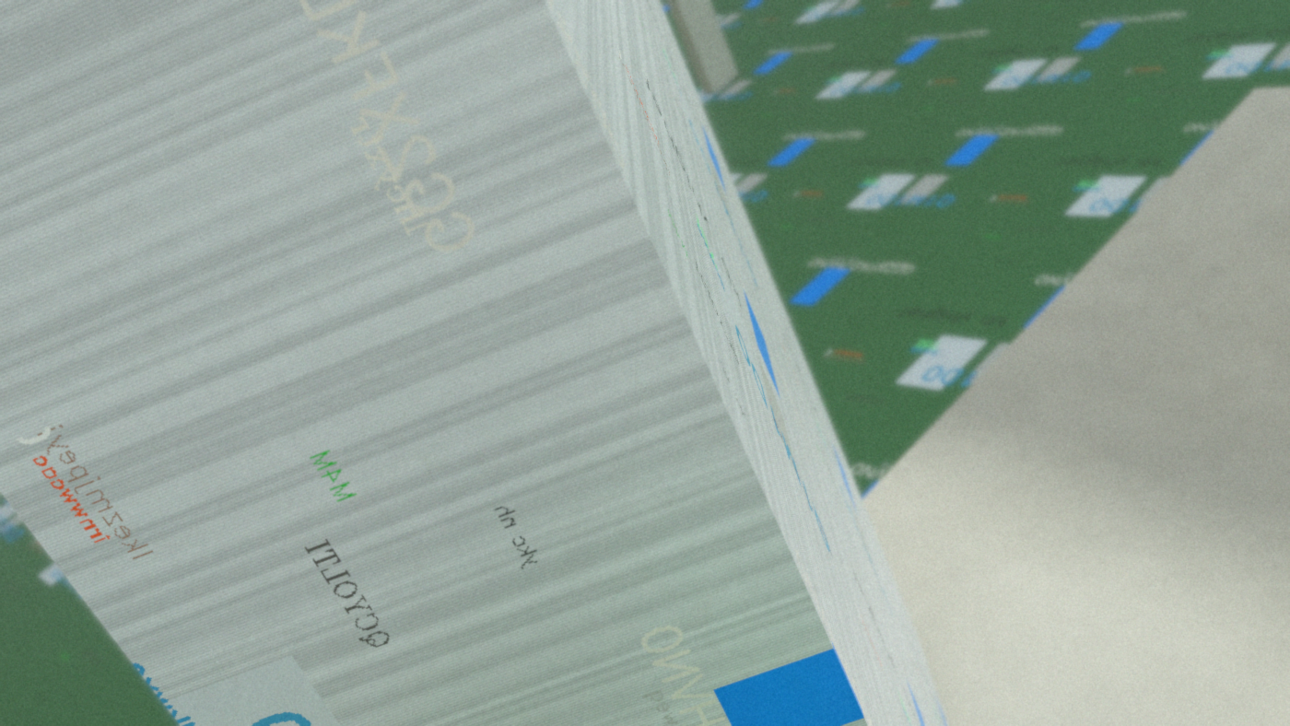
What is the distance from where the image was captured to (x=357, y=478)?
0.356 feet

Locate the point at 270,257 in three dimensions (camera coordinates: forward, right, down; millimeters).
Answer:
(99, -28, -8)

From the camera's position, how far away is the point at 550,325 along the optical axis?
4.04 inches

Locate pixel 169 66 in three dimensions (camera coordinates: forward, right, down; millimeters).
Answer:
(93, -33, -20)

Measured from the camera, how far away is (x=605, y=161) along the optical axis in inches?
3.81

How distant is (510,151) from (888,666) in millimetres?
115

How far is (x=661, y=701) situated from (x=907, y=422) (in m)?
1.455

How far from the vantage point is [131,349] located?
0.102 m

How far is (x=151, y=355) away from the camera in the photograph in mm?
103

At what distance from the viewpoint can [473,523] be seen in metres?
0.111

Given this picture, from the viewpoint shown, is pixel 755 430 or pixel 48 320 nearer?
pixel 48 320

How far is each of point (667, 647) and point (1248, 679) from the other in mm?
240

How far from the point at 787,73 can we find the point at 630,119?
2.752 meters

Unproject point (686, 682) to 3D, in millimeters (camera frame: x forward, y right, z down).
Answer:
(119, 4, 28)

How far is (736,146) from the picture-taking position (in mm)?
2544

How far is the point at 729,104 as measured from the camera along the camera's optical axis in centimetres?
277.0

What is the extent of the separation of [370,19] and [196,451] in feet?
0.125

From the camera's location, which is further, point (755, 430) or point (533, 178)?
point (755, 430)

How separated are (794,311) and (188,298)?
1.801 m

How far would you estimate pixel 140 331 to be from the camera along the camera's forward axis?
102mm
